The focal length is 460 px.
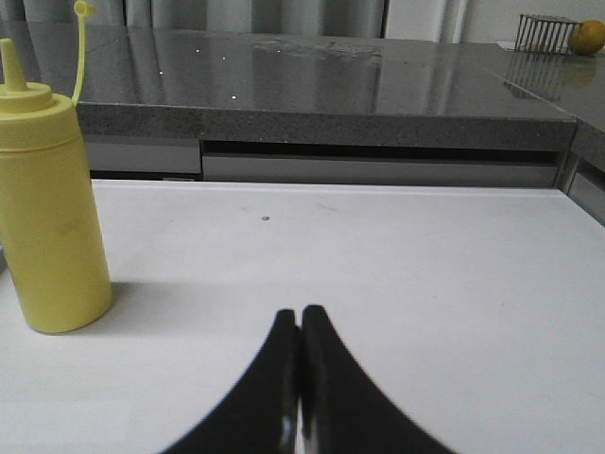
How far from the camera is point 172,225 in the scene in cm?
49.2

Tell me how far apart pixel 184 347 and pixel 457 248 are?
0.941ft

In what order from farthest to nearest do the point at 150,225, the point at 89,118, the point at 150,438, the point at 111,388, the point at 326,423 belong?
the point at 89,118, the point at 150,225, the point at 111,388, the point at 150,438, the point at 326,423

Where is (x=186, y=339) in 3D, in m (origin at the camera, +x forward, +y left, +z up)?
(0.349, 0.084, -0.092)

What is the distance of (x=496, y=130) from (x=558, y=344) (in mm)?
283

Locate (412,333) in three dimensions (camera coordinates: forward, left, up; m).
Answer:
(0.364, -0.088, -0.091)

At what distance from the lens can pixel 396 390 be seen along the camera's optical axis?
0.316 meters

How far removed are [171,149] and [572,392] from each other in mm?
472

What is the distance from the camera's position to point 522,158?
60.7 cm

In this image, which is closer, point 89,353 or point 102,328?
point 89,353

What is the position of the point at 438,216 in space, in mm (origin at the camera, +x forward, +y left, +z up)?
(534, -158, 0)

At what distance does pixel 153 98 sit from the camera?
55.5cm

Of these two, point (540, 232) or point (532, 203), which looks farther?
point (532, 203)

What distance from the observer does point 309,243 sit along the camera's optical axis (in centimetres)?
47.2

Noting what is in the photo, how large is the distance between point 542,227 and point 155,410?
44.0 cm

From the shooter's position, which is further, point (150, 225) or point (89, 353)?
point (150, 225)

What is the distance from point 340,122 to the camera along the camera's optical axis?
0.546 meters

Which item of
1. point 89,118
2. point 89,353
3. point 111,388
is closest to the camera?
point 111,388

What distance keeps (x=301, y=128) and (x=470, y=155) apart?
0.227 m

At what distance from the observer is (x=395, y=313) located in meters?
0.384

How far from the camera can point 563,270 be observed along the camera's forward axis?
0.449 m

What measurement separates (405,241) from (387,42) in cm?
69.4

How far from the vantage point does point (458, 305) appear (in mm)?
397
